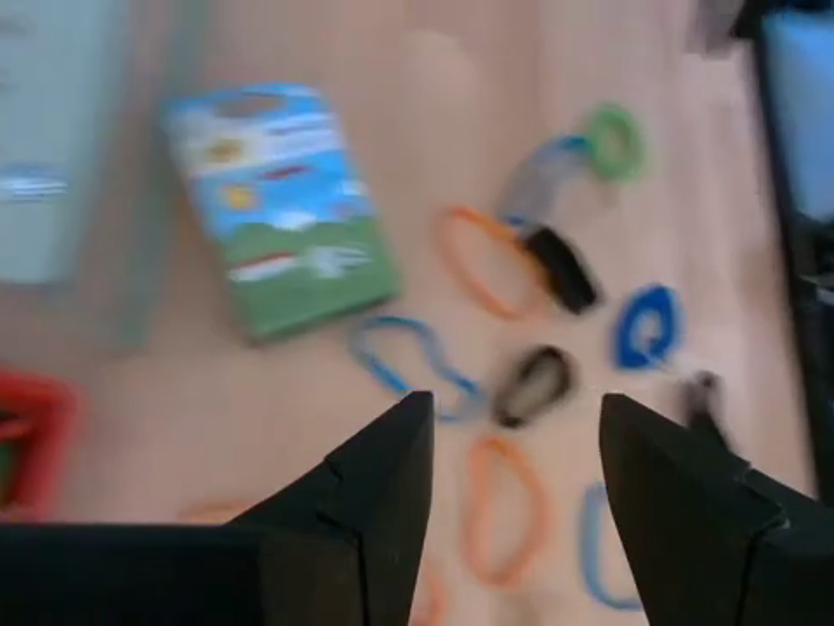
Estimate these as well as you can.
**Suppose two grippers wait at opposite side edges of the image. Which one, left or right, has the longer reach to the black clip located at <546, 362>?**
left

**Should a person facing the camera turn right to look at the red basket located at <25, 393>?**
yes

